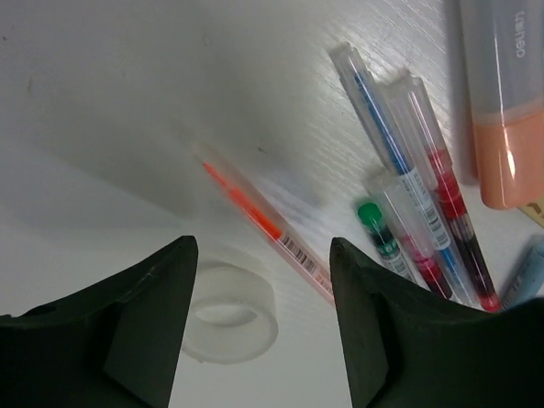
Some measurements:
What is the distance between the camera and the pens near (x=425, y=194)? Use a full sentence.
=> The distance from the camera to the pens near (x=425, y=194) is 14.9 centimetres.
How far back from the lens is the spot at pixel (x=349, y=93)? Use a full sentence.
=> The depth at the spot at pixel (x=349, y=93) is 13.0 centimetres.
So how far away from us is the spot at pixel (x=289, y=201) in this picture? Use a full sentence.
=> The depth at the spot at pixel (x=289, y=201) is 15.5 centimetres.
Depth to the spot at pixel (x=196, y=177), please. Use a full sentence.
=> From the viewpoint of this photo, the spot at pixel (x=196, y=177) is 14.7 centimetres away.
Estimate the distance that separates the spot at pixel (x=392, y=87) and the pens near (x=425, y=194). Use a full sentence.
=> The spot at pixel (x=392, y=87) and the pens near (x=425, y=194) sit about 4.8 centimetres from each other.
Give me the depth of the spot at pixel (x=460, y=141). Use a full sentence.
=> The range from the camera to the spot at pixel (x=460, y=141) is 14.3 centimetres.
